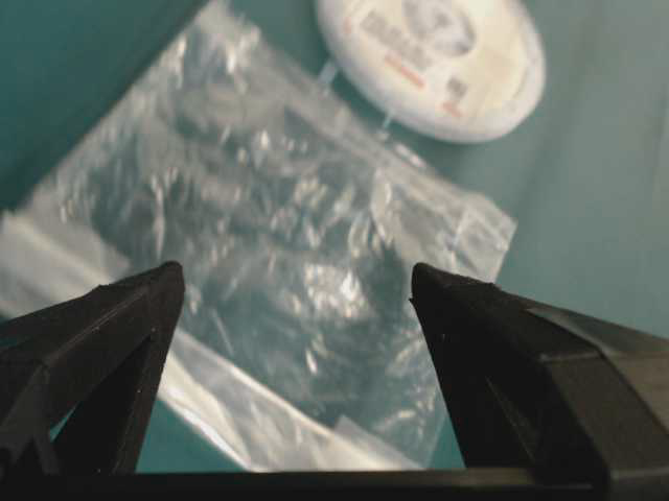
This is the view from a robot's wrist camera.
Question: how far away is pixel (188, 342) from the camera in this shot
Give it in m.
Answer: Approximately 0.276 m.

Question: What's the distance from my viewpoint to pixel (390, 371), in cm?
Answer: Its depth is about 30.9 cm.

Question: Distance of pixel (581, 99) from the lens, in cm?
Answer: Close to 45.5 cm.

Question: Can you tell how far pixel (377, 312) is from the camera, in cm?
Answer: 31.9 cm.

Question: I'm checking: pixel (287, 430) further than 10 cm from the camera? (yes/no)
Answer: Yes.

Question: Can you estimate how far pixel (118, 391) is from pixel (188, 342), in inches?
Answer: Approximately 5.9 in.

